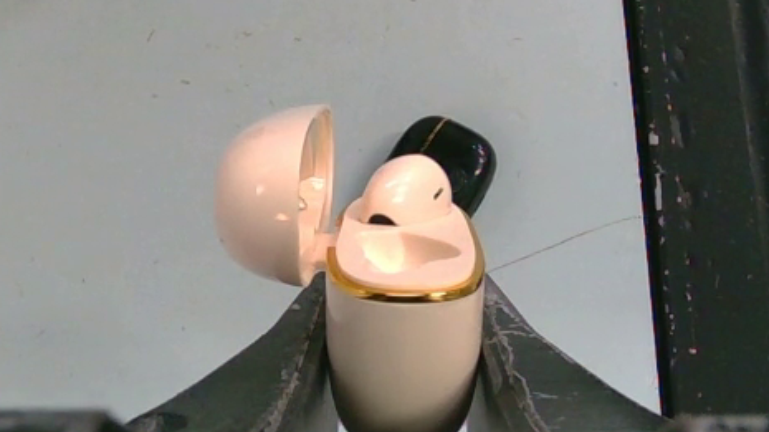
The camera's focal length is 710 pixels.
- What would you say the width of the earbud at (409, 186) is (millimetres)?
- ~15 millimetres.
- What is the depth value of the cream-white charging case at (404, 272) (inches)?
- ~3.9 inches.
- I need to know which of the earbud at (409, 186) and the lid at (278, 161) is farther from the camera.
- The earbud.
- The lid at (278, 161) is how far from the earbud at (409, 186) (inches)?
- ~1.2 inches.
